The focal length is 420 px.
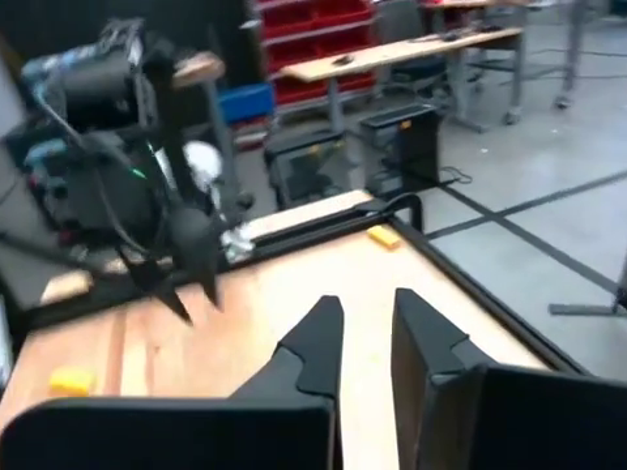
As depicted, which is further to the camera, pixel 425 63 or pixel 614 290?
pixel 425 63

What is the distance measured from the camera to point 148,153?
1.124 feet

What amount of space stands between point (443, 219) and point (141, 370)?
6.954 feet

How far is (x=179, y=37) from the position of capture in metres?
3.94

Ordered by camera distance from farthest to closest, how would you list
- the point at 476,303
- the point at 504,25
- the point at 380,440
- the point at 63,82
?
1. the point at 504,25
2. the point at 476,303
3. the point at 380,440
4. the point at 63,82

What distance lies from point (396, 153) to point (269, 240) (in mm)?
1968

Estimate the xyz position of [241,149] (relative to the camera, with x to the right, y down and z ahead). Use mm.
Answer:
(-658, -770, 3796)

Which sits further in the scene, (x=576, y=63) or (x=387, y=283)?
(x=576, y=63)

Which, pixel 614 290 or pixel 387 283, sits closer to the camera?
pixel 387 283

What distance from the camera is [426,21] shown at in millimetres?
3821

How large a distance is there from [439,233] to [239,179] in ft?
5.55

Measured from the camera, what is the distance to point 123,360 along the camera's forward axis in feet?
2.13

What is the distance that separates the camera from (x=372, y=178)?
2765 millimetres

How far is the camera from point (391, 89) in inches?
167.47

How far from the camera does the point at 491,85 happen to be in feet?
15.10

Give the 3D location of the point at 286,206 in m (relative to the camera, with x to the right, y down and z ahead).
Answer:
(-0.167, -0.170, 2.581)

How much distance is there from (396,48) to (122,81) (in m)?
3.39

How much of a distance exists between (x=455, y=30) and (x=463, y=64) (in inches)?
11.20

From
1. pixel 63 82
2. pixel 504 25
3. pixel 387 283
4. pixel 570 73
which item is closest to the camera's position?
pixel 63 82

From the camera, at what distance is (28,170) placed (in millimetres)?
2405

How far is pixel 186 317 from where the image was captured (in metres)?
0.47

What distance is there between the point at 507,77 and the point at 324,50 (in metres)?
2.03

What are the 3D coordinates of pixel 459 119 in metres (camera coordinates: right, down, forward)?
(1.295, -1.031, 3.816)
